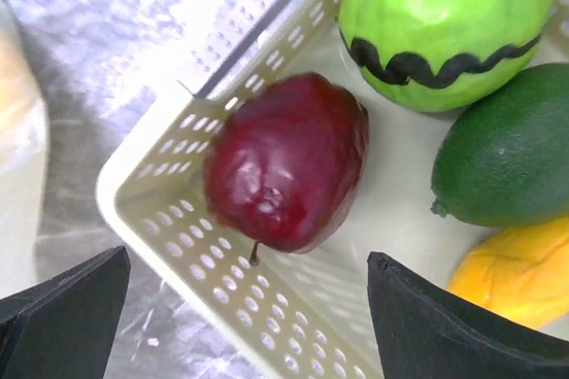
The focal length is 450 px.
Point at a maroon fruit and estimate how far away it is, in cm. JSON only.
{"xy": [281, 168], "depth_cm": 19.2}
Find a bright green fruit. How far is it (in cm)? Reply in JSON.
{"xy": [443, 16], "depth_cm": 15.7}
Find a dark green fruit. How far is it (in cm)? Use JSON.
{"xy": [534, 150], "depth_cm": 18.0}
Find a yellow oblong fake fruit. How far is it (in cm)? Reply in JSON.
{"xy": [543, 267], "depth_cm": 19.9}
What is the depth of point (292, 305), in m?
0.250
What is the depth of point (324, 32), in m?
0.235
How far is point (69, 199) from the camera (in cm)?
28.3
